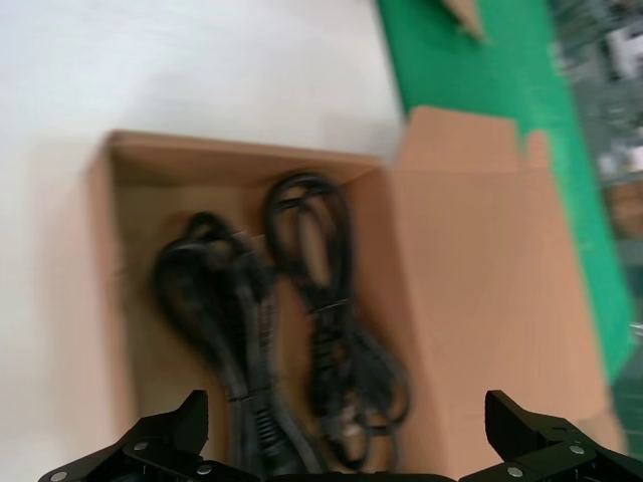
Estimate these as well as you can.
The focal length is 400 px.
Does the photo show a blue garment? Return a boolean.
False
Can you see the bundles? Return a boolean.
True
